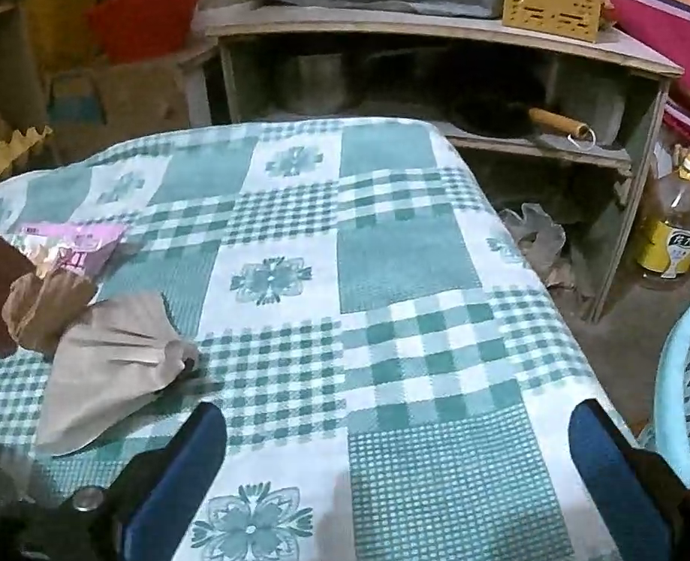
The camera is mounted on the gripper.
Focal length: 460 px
Query: How much distance separates the camera from the desk near (x=393, y=261), in cm?
Result: 27.5
Query: Estimate the depth separation of the surface at (x=606, y=364) relative to the surface at (x=618, y=432). Answer in cm.
Result: 70.4
Query: Need depth of the surface at (x=504, y=4) from the camera. Answer in cm.
Result: 58.6
Query: How far from the camera would you say the surface at (x=301, y=147) is, in cm?
Result: 40.1
